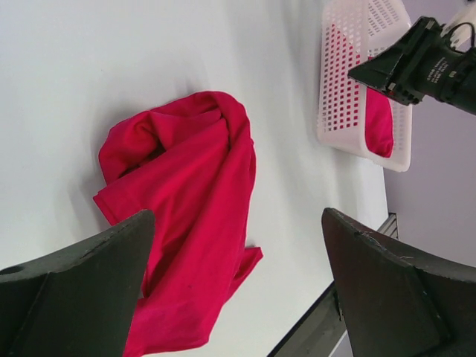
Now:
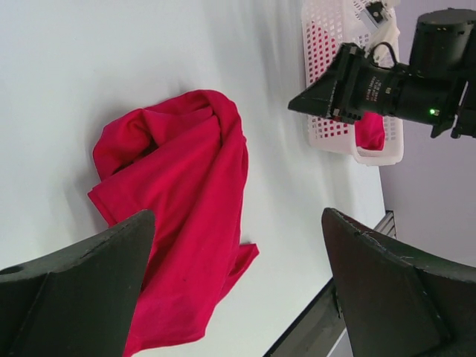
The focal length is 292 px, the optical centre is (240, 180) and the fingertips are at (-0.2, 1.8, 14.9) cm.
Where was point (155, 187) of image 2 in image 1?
[162, 191]
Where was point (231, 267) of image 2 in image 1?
[236, 271]
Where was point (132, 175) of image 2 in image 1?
[138, 179]
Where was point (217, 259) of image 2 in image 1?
[223, 265]
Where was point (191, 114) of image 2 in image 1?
[199, 116]
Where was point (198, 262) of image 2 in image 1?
[204, 268]
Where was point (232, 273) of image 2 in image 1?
[236, 276]
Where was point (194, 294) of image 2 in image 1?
[199, 301]
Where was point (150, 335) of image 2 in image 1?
[154, 340]
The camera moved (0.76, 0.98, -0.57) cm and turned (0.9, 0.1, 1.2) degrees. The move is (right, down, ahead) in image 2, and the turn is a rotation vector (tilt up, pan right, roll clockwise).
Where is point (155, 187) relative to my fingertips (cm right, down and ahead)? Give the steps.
Same point in image 1: (162, 191)
Lens distortion: small, but the shift is too small to rely on once the turn is undone
Depth ≈ 27.2 cm
Right of the camera = (x - centre x) * depth / focal length = (155 - 240) * 27.2 / 292 = -7.9 cm
Down from the camera = (y - centre y) * depth / focal length = (187 - 180) * 27.2 / 292 = 0.7 cm
From the fingertips = (right, down, depth) - fingertips = (-7.9, 0.7, 27.2) - (-0.2, 1.8, 14.9) = (-7.7, -1.1, 12.3) cm
Between the fingers? no
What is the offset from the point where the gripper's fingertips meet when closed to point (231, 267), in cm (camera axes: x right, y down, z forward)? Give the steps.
Same point in image 1: (236, 271)
Lens distortion: small
Corrected for the turn = (236, 271) rotated by (-0.9, -0.1, -1.2) degrees = (237, 276)
Shift in y = 276 - 267 = 9 px, too small to triangulate
Depth ≈ 36.9 cm
Right of the camera = (x - centre x) * depth / focal length = (231 - 240) * 36.9 / 292 = -1.1 cm
Down from the camera = (y - centre y) * depth / focal length = (267 - 180) * 36.9 / 292 = 11.0 cm
From the fingertips = (right, down, depth) - fingertips = (-1.1, 11.0, 36.9) - (-0.2, 1.8, 14.9) = (-0.9, 9.2, 22.0) cm
Between the fingers? no
